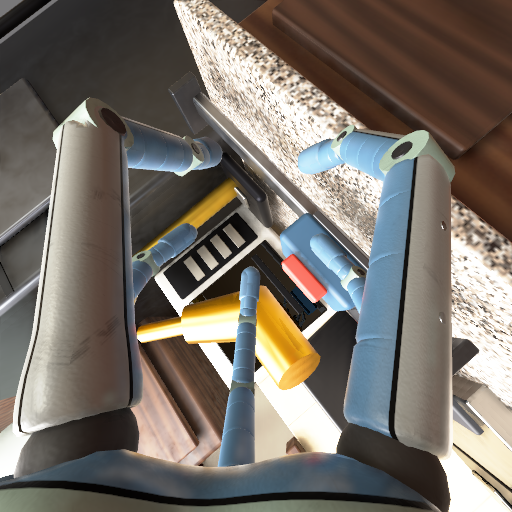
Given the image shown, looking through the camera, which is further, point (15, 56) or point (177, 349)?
point (177, 349)

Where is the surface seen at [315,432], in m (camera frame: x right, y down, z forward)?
(0.221, 0.656, 0.939)

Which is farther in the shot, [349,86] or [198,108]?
[198,108]

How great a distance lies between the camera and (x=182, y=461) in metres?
0.94

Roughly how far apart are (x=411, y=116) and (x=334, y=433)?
40.71 inches

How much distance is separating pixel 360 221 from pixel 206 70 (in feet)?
1.25

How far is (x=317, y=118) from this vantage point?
0.967 ft

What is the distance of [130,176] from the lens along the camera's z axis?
55.9cm

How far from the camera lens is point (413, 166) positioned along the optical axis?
0.203ft

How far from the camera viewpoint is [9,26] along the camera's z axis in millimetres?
662

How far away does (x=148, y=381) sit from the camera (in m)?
0.97

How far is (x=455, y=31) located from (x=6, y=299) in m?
0.90

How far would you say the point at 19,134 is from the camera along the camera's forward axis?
60.5cm

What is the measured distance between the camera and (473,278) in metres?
0.25

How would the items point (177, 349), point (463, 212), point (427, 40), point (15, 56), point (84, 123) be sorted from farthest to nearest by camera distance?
point (177, 349) > point (15, 56) > point (427, 40) > point (463, 212) > point (84, 123)

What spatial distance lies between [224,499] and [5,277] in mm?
739

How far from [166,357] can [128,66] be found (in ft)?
3.21

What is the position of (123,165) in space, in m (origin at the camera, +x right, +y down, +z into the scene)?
(-0.033, -0.023, 0.063)

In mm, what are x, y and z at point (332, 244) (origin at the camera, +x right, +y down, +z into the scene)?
(51, -8, 169)

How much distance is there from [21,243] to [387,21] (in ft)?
2.59

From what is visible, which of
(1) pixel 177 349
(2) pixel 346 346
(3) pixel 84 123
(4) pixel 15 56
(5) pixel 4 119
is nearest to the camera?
(3) pixel 84 123

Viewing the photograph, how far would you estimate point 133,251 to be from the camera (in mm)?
675

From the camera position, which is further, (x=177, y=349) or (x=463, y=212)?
(x=177, y=349)
